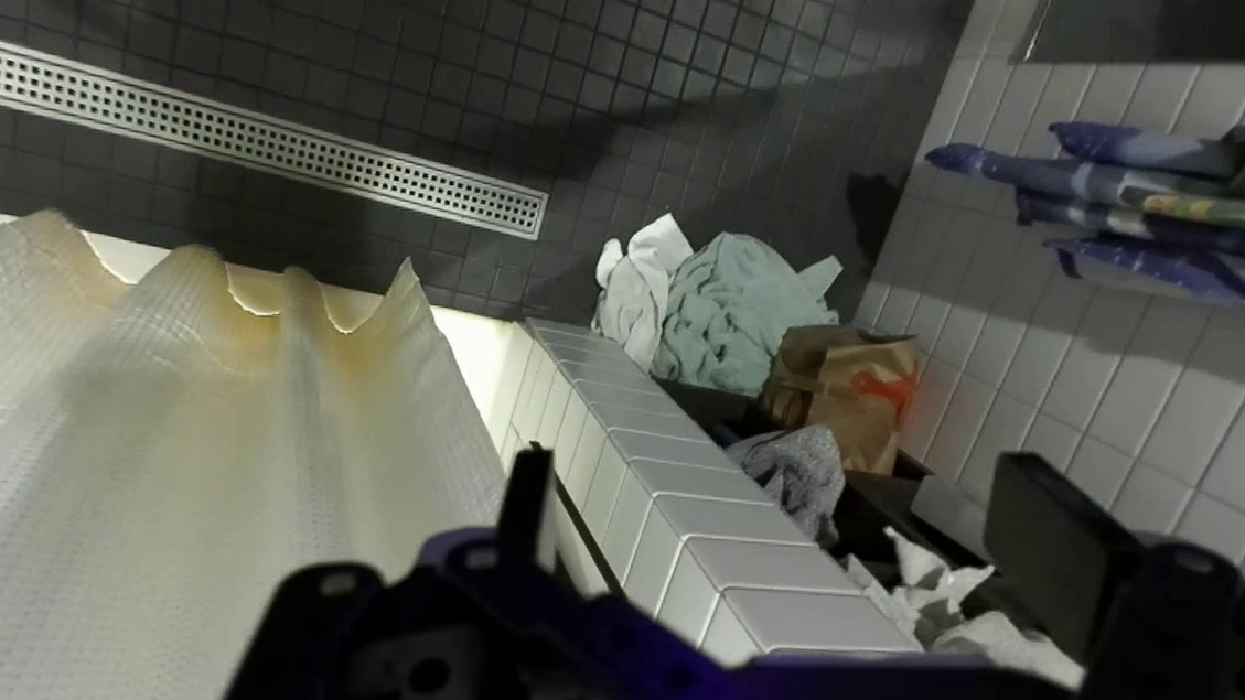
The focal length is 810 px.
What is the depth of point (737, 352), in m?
1.323
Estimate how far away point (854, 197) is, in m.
1.425
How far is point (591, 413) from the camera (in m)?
0.962
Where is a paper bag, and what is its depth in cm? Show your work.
Pixel: (841, 381)
Edge pixels: (770, 373), (903, 410)
Apparent size = √((903 − 770)² + (410 − 373)²) = 138 px
Physical size ≈ 22.6 cm
Depth = focal length × physical size ÷ apparent size = 810 × 22.6 ÷ 138 = 132.7 cm
